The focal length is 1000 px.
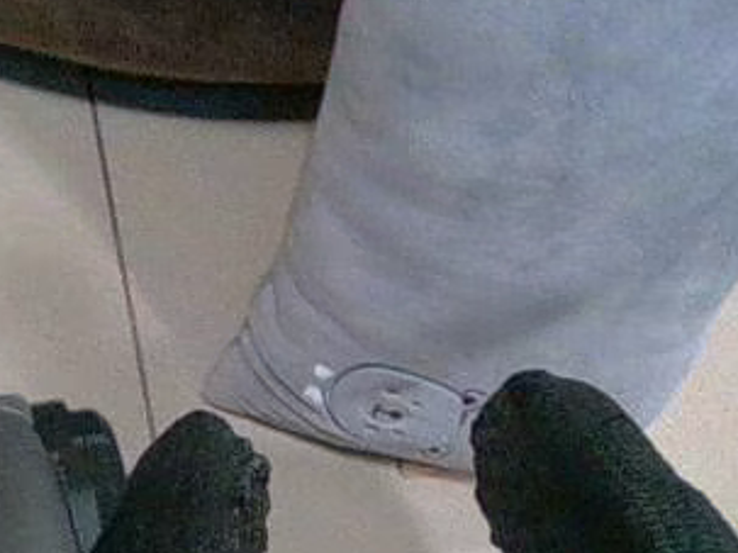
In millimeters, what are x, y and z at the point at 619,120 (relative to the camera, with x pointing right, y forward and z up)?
(100, 419, 62)

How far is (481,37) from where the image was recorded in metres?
0.40

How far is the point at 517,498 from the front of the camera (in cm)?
9.0

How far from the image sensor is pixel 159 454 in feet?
0.30

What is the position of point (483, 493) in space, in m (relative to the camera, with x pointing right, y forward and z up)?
(0.012, 0.102, -0.022)

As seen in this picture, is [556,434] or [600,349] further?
[600,349]

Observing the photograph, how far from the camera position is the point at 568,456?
82mm

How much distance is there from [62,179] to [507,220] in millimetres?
313

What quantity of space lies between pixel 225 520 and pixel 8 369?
0.53 meters

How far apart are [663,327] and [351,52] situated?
0.21 metres

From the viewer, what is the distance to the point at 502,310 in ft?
1.59

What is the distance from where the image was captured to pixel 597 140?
1.390 feet

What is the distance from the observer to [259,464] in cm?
10.2

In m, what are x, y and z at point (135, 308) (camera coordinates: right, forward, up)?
(-0.144, 0.607, -0.020)

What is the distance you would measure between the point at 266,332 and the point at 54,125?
216 mm

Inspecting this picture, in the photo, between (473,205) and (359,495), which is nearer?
(473,205)

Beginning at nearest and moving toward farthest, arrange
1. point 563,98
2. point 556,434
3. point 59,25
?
point 556,434 < point 563,98 < point 59,25

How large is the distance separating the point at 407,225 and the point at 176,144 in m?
0.25

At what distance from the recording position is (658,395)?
0.57 meters

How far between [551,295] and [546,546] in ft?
1.32

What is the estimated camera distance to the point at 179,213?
64.1 centimetres

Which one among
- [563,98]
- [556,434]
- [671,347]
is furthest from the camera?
[671,347]

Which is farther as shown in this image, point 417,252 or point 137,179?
point 137,179
